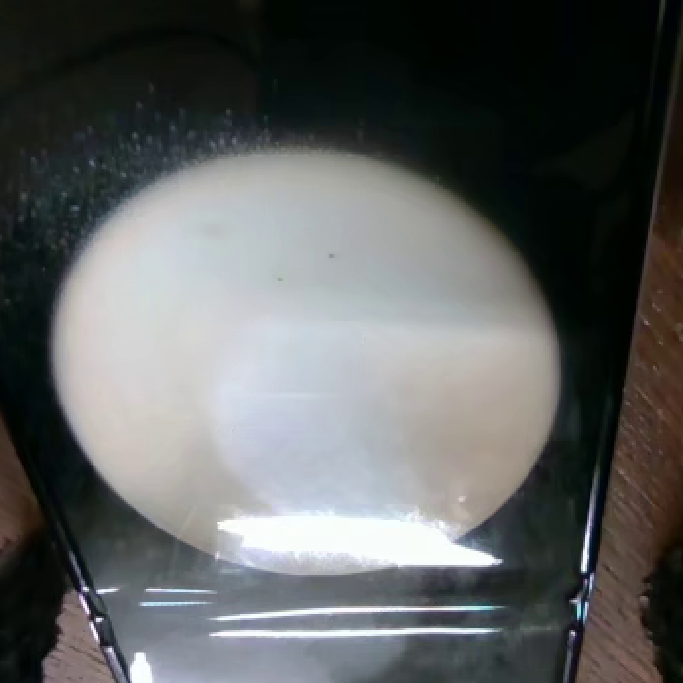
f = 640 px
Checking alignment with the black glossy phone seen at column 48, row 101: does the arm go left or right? left
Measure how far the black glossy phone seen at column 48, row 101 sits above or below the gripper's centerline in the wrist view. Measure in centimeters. up by 6.7
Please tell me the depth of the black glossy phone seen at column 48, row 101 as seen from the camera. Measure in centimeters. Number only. 6.1
